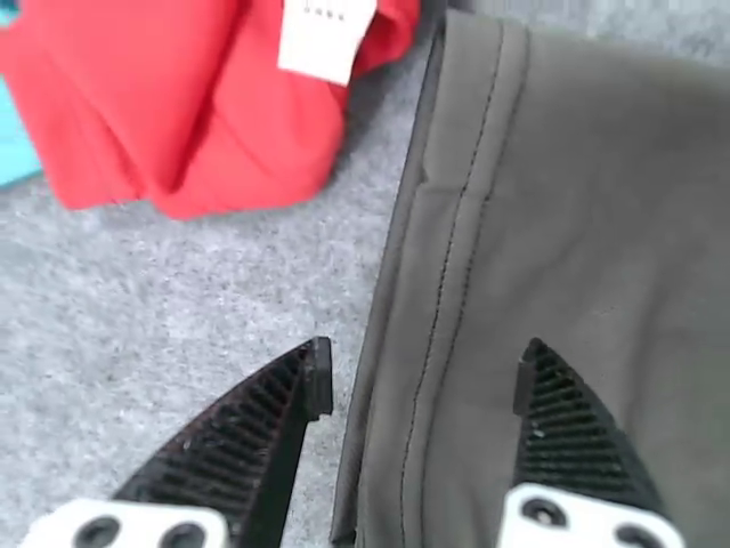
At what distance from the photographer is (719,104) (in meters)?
0.13

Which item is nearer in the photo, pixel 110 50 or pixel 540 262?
pixel 110 50

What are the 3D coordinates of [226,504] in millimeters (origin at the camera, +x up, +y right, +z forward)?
(-35, -19, 78)

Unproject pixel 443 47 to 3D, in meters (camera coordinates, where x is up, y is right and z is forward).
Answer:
(0.056, 0.023, 0.131)

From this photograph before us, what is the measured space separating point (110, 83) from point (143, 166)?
0.059ft

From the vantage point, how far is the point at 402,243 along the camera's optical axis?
144 millimetres

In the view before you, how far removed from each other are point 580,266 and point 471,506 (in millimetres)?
82

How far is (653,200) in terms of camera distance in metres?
0.14

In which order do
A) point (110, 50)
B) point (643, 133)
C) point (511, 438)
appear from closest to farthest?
point (110, 50)
point (643, 133)
point (511, 438)

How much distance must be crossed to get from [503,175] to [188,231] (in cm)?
8.8

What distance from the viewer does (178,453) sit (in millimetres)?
87

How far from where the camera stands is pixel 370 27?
107 millimetres

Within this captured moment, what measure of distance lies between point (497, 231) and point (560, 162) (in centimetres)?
2.4

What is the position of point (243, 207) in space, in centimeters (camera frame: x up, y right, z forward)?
(1.6, -2.8, 13.1)

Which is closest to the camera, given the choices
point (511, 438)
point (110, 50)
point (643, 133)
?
point (110, 50)

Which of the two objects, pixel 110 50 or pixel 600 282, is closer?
pixel 110 50

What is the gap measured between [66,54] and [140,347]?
84 millimetres

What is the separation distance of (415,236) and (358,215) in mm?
17

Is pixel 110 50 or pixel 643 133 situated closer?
pixel 110 50

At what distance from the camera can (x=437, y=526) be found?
0.545 ft

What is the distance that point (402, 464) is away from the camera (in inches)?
6.38

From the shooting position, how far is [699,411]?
0.15 meters

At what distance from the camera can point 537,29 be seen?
12.9 centimetres
